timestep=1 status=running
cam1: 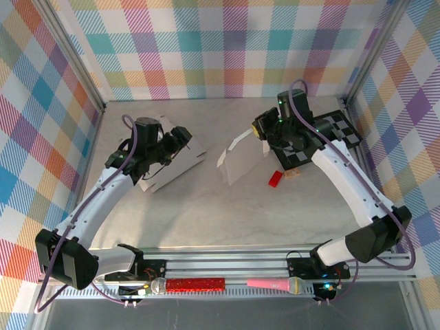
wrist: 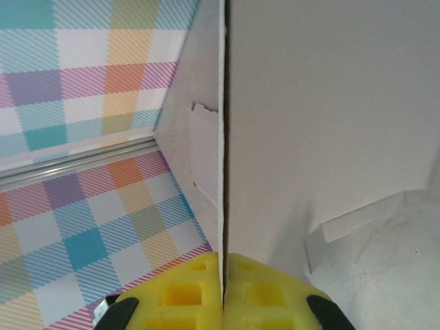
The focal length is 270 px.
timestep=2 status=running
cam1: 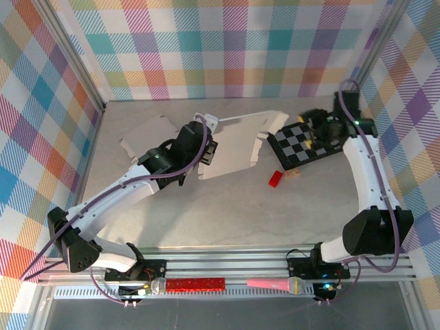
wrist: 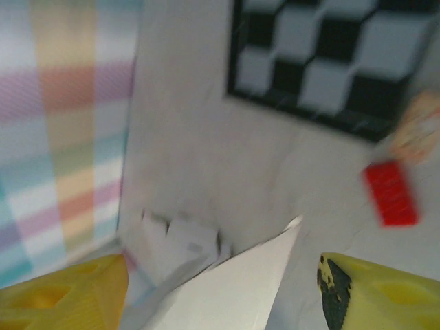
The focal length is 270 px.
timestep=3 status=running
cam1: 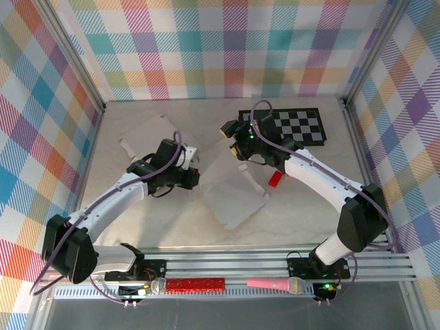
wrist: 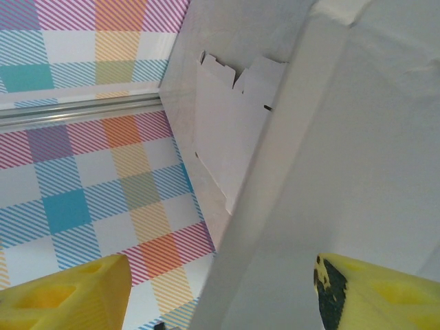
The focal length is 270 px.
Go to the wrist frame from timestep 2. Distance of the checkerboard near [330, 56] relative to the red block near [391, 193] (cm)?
14.5 cm
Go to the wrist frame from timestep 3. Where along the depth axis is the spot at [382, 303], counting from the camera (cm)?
6.0 cm
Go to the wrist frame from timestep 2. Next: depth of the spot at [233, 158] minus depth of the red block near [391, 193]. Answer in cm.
15.8 cm
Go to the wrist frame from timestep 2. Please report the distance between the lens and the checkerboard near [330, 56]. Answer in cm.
23.6 cm
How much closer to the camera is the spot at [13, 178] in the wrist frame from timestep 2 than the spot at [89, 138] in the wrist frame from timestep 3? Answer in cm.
19.7 cm
